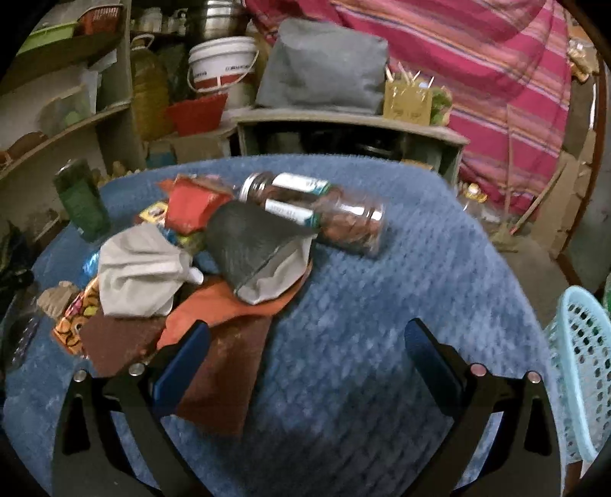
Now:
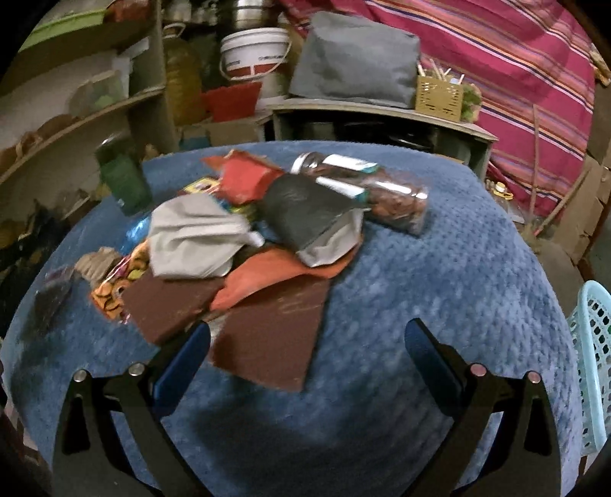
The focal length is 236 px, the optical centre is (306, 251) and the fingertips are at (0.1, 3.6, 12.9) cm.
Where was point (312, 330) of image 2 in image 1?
[252, 372]
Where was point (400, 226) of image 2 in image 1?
[354, 249]
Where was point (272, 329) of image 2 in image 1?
[212, 373]
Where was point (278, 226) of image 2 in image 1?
[220, 260]
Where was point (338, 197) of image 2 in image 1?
[282, 225]
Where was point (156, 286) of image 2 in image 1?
[108, 323]
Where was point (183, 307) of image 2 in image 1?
[132, 346]
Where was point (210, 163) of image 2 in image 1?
[162, 188]
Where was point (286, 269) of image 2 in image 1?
[223, 311]
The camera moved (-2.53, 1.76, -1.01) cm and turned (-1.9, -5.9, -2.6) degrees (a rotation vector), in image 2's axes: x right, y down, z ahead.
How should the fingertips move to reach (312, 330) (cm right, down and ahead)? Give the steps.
Same point in image 1: (252, 372)
Lens distortion: too large to triangulate
Depth ≈ 13.5 cm
Right of the camera ≈ 0.4 cm
Down from the camera ≈ 4.7 cm
Offset = (right, down, depth) - fingertips = (0.4, 4.7, 13.5) - (0.1, 3.6, 12.9) = (0.3, 1.1, 0.6) cm
Would the fingertips close on that exact spot? maybe
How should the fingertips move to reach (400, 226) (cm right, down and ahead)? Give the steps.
Same point in image 1: (354, 249)
Lens distortion: too large to triangulate
Depth ≈ 21.3 cm
Right of the camera ≈ 9.0 cm
Down from the camera ≈ -2.4 cm
Offset = (right, down, depth) - fingertips = (9.0, -2.4, 21.3) - (0.1, 3.6, 12.9) = (8.9, -6.0, 8.4) cm
Would the fingertips close on that exact spot? no
